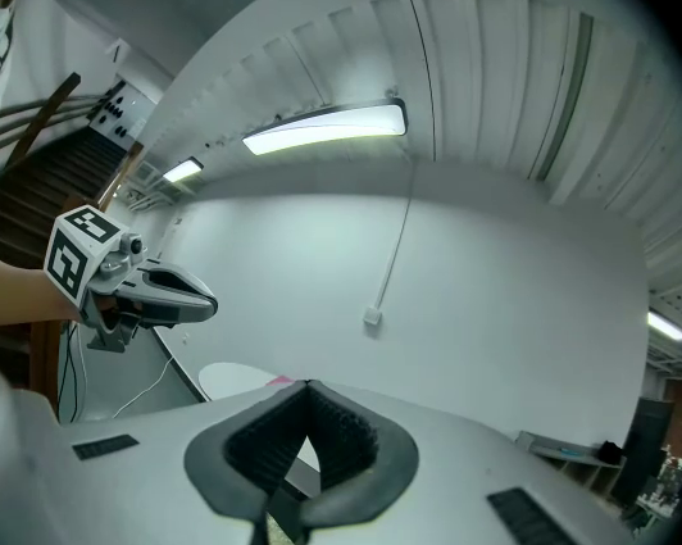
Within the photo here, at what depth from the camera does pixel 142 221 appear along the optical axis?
11.518ft

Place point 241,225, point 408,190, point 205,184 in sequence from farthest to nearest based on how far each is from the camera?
point 205,184
point 241,225
point 408,190

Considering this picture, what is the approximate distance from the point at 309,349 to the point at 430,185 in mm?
1363

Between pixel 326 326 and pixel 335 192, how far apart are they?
103.1 centimetres

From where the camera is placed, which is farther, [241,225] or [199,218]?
[199,218]

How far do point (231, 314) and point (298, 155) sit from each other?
1.61 metres

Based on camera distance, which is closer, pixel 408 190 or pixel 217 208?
pixel 408 190

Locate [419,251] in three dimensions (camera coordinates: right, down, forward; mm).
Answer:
(470, -124, 1138)

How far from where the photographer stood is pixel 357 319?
1.11m

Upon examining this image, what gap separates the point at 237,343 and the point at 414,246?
1.45 m

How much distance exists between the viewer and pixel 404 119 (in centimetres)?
80.8

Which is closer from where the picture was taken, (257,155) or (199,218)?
(257,155)

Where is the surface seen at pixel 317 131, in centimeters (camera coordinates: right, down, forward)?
(-11.7, -83.2, 100.7)

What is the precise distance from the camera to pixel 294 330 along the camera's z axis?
3.976 ft

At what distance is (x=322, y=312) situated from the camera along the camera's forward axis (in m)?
1.20

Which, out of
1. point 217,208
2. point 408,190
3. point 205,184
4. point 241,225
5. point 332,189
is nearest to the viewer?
point 408,190

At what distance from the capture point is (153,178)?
2.16 metres

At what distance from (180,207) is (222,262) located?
2212mm

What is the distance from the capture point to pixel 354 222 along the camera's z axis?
135.3cm

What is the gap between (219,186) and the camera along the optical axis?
2.30 metres

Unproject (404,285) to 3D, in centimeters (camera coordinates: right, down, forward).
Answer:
(36.5, 7.1, 110.2)

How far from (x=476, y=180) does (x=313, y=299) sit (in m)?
1.38

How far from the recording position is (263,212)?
172.9cm
